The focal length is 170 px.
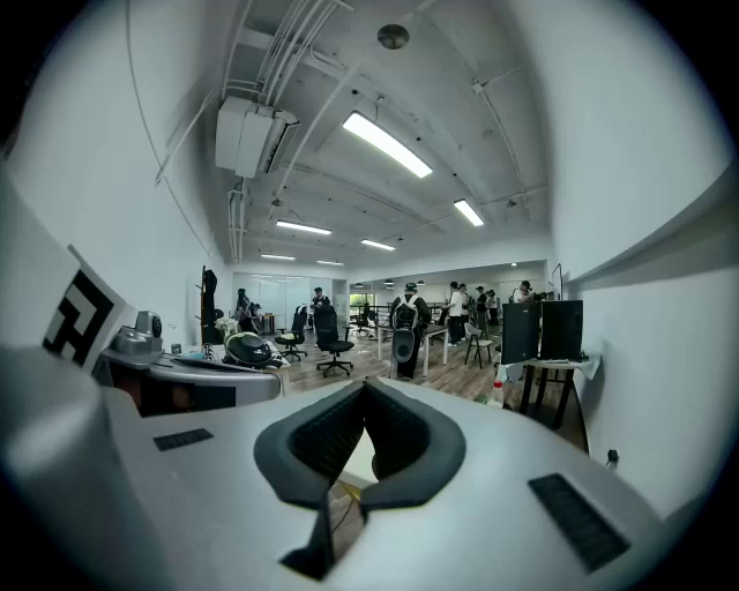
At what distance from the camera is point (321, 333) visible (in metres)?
2.955

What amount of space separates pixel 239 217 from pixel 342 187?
2.118 meters

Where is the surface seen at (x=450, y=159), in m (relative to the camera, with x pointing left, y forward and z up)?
(-1.267, 2.094, 1.968)

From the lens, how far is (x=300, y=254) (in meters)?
5.913

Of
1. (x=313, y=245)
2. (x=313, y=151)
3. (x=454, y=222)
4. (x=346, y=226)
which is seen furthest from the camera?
(x=313, y=245)

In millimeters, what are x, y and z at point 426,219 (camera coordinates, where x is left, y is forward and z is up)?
(-1623, 4348, 1922)

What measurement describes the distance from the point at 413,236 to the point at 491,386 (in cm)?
479.2

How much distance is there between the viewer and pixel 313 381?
8.262 feet

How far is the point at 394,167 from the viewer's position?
8.468ft

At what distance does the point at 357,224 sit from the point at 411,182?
2465 mm

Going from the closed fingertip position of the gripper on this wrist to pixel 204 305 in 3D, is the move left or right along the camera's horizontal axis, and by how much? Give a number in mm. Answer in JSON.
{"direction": "left", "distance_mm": 2051}

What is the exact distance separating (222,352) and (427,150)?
353.1 cm

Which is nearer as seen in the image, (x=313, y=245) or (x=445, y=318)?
(x=445, y=318)

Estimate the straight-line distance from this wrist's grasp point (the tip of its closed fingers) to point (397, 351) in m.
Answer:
2.526

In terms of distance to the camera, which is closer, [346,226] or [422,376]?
[422,376]

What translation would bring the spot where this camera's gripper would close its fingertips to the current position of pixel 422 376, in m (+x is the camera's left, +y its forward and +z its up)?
(-0.917, 2.498, -1.333)

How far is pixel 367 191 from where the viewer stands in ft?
10.448

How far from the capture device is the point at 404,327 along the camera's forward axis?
2431 mm

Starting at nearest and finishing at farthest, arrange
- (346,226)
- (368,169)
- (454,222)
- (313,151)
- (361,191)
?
(313,151) < (368,169) < (361,191) < (454,222) < (346,226)

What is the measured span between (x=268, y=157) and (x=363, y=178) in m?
1.710

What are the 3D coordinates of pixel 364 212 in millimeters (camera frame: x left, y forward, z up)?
(44, 4423, 2098)

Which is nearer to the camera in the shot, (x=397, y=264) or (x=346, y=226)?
(x=346, y=226)

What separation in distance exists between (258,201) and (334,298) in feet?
12.704

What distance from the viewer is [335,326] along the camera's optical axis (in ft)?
10.632

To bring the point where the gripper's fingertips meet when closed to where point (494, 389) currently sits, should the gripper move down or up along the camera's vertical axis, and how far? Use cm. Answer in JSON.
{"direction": "down", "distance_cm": 31.9}

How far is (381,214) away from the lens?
4.469 meters

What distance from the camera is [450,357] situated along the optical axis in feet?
11.177
